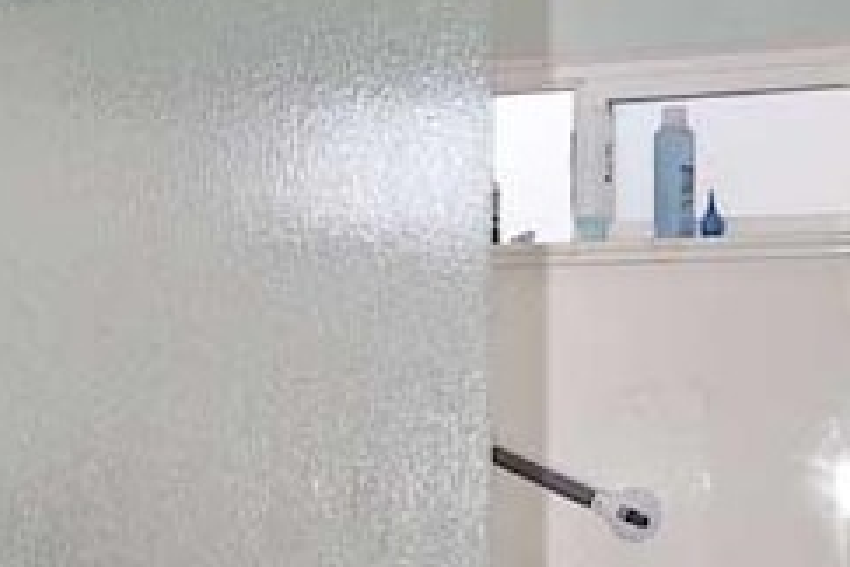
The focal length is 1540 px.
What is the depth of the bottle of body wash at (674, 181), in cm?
240.4
